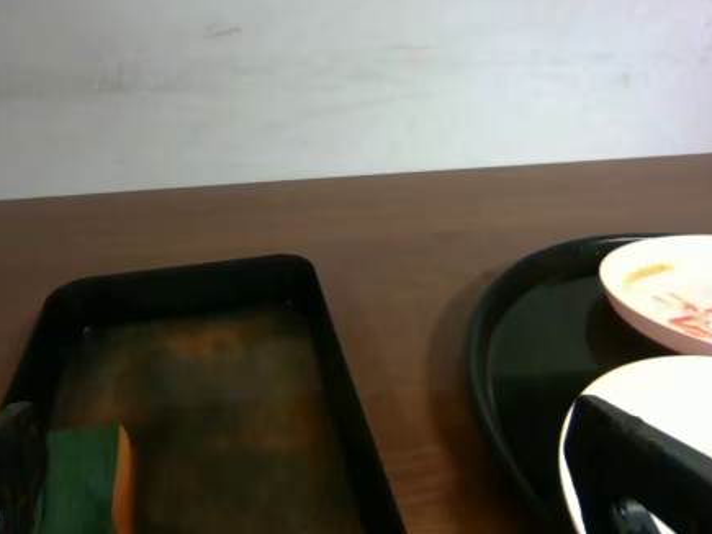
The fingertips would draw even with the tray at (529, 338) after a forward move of 9.1 in.
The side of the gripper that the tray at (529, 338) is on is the right.
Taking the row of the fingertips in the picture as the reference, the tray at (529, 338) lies above it.
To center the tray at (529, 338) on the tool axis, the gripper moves 6.0 in right and 6.0 in down.
